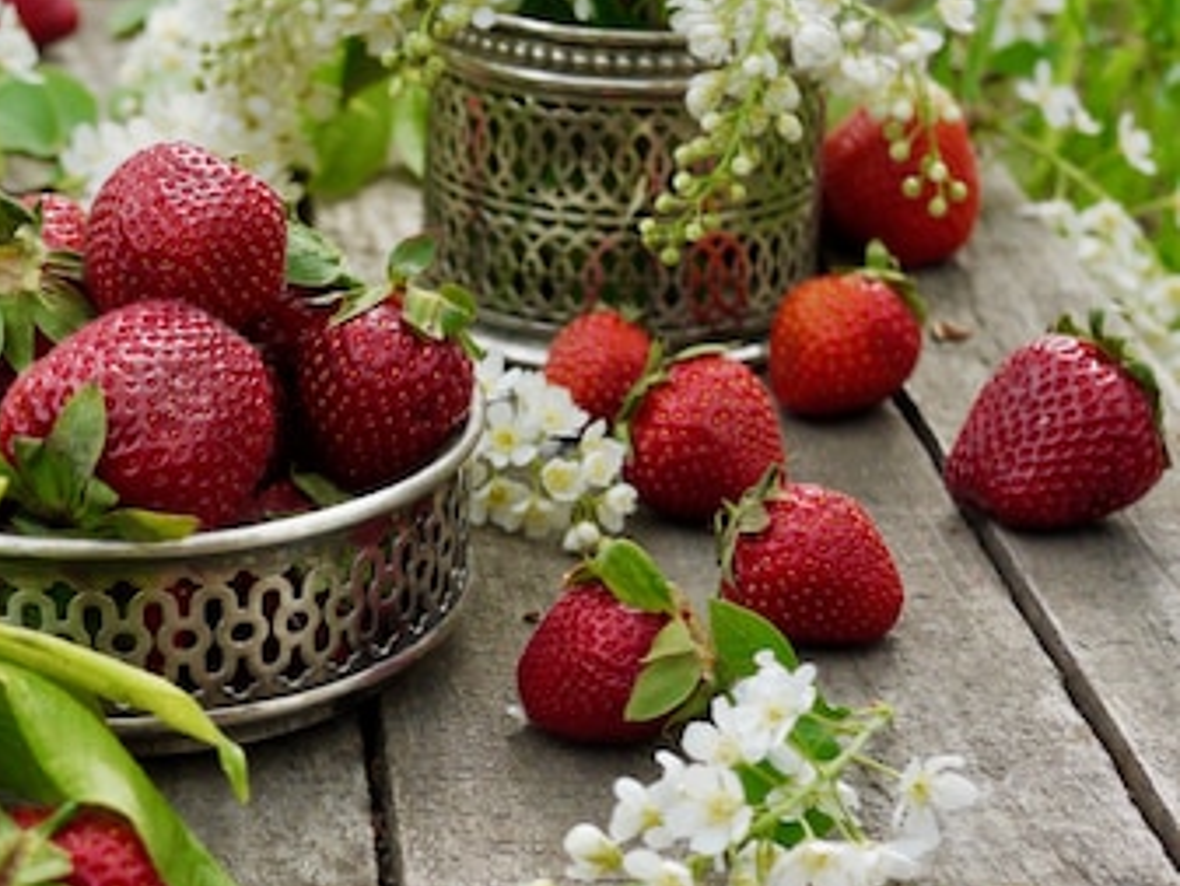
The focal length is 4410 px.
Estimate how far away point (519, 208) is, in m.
0.977
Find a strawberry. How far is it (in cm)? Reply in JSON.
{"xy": [159, 407], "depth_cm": 78.0}
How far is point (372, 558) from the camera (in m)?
0.815
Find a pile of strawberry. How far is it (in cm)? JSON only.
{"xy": [127, 351], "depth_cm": 78.4}
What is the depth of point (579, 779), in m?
0.813
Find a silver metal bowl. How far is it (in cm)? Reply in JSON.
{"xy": [253, 600], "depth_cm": 79.8}
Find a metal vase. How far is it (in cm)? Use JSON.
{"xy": [593, 190], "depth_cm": 96.8}
